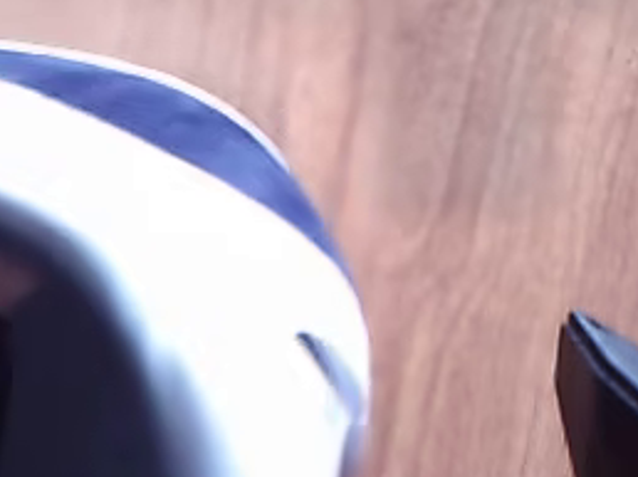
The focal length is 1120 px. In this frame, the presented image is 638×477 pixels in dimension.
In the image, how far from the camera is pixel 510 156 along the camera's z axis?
0.665ft

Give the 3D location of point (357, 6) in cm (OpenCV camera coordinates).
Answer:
(0.7, -4.1, 19.6)

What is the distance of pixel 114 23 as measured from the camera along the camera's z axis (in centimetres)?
19.2

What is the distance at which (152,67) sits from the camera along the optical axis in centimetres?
19.4

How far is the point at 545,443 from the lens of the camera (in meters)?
0.21

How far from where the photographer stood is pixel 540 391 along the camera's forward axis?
21.1 centimetres

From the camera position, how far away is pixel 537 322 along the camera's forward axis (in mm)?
209

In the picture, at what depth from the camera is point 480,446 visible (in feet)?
0.69

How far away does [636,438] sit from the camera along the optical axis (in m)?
0.11

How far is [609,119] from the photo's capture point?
204 mm

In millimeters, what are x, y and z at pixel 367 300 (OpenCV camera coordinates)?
(9, 11, 204)

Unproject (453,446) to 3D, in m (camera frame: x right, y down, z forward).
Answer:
(0.024, 0.037, 0.210)
